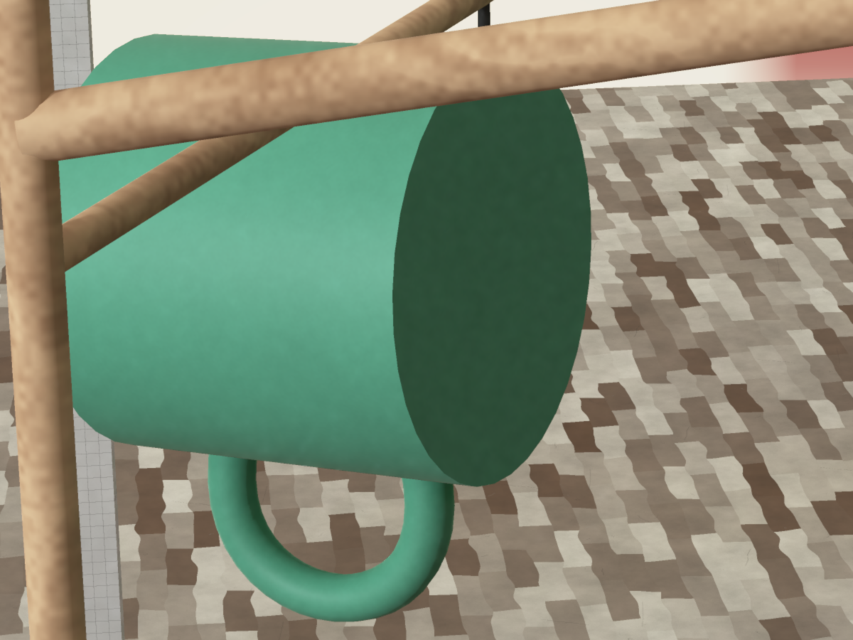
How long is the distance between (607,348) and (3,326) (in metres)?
0.72

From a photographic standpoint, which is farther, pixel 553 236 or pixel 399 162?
pixel 553 236

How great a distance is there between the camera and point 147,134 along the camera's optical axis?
1.399 feet

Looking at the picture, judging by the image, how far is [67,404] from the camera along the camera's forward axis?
0.45 m

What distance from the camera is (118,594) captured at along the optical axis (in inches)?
90.69

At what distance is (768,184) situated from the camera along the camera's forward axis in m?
4.11

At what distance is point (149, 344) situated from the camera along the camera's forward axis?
1.880 ft

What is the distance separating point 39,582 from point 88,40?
68.42 inches

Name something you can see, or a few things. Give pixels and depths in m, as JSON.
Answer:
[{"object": "mug", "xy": [338, 311], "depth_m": 0.550}]

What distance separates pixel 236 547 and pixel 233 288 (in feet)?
0.27

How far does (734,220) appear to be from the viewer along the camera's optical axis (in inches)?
155.86

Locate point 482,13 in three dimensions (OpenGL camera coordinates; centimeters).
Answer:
(1.0, 5.7, -56.4)

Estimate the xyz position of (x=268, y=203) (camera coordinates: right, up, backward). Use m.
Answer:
(-0.029, 0.021, -0.557)

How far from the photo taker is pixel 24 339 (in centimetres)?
44.0

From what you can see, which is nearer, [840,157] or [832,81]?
[840,157]

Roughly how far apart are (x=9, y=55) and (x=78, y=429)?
1.85 metres

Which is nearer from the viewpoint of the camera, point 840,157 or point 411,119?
point 411,119

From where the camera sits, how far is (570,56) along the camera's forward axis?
413mm
